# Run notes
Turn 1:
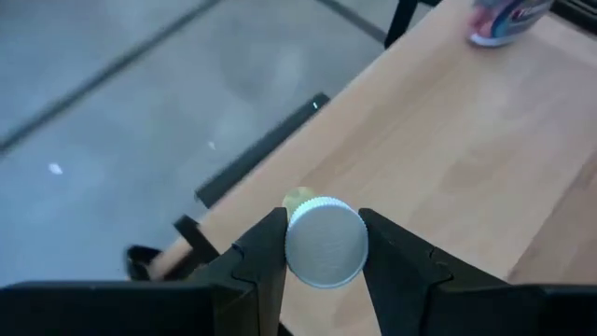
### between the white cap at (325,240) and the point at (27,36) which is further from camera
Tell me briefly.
That would be the point at (27,36).

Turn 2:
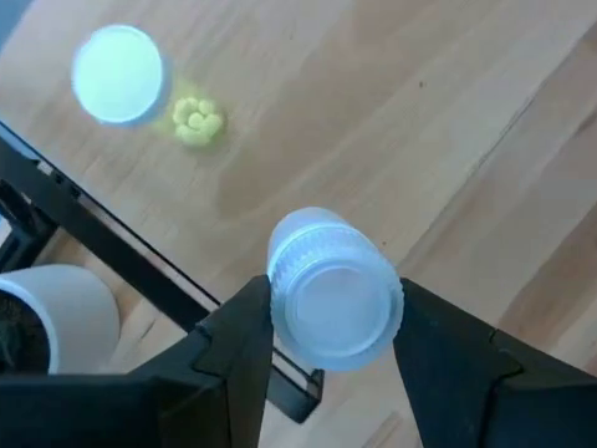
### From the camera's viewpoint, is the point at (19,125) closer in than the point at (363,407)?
Yep

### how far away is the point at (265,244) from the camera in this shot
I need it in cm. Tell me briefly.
About 17 centimeters.

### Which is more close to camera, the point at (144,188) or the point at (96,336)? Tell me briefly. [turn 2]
That's the point at (144,188).

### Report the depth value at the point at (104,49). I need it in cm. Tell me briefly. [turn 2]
Roughly 11 centimeters from the viewpoint.

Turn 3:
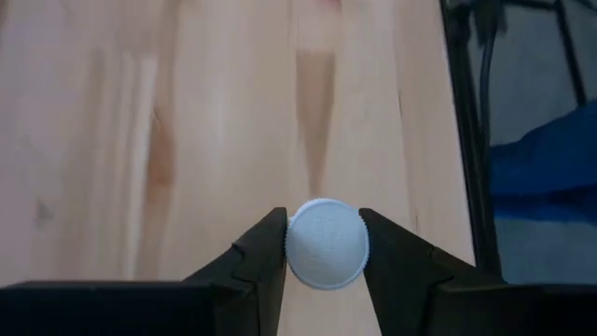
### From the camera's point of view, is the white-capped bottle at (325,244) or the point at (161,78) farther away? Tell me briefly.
I think the point at (161,78).

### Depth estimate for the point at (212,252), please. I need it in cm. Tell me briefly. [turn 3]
Somewhere near 18 centimeters.

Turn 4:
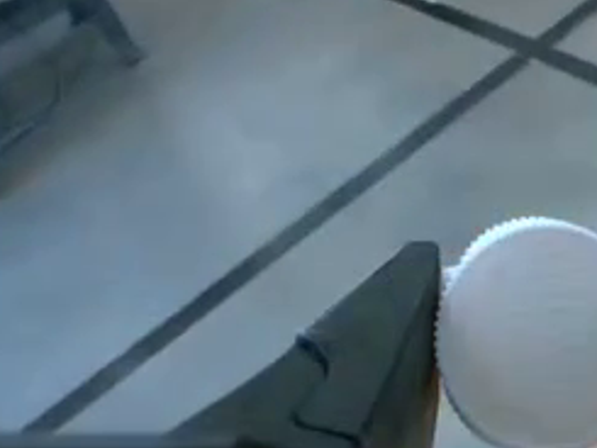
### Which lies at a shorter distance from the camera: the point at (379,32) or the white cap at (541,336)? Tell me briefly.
The white cap at (541,336) sits closer.

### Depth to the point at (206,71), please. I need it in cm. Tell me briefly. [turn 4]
I'd say 284 centimeters.

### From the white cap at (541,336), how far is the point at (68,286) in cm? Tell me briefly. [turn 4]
That's roughly 225 centimeters.

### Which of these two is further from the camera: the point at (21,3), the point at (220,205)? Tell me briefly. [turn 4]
Probably the point at (21,3).

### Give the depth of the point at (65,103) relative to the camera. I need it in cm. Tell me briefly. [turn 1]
I'd say 149 centimeters.

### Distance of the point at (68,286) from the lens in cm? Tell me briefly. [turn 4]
Looks like 225 centimeters.

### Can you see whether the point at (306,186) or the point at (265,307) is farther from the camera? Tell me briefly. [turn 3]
My answer is the point at (306,186).

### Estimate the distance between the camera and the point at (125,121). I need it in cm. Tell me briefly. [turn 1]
Roughly 144 centimeters.

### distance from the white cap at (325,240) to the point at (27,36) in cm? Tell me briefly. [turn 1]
Roughly 232 centimeters in a straight line.

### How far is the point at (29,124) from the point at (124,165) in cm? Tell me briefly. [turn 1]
57 centimeters

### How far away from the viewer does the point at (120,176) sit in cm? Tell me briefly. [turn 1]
It's 133 centimeters away.

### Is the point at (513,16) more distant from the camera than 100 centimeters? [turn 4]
Yep

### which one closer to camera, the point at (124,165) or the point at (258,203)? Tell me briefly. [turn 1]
Looks like the point at (258,203).

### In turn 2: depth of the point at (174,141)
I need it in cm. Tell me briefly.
About 17 centimeters from the camera.

